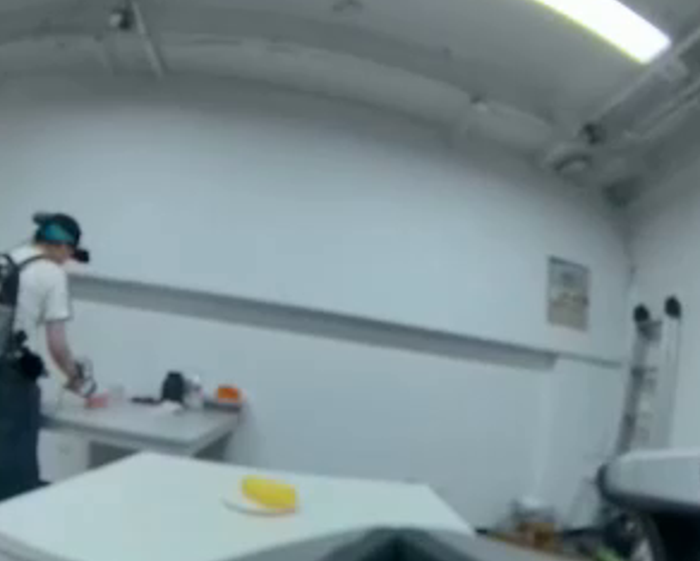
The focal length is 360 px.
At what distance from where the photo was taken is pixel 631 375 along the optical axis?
7.445 ft

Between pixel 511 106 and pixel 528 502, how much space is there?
2.663 meters

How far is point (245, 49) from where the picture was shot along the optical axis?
2.361m

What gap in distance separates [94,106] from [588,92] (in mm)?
3593

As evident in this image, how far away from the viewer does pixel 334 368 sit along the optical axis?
7.503ft

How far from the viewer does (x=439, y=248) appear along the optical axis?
8.123ft

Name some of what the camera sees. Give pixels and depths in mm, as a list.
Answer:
- corn cob (264,495): 650 mm

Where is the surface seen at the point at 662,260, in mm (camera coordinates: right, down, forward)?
(2489, -267, 2324)

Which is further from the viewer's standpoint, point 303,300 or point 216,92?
point 216,92

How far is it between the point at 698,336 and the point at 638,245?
1036mm

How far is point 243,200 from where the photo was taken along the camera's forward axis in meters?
2.389

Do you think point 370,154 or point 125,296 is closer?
point 125,296

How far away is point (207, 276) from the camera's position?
2238mm

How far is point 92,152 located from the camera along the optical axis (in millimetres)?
2362

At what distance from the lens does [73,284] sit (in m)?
2.224

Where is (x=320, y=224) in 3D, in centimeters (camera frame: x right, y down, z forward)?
(-19.7, -37.2, 240.8)

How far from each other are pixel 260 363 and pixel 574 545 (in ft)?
8.523
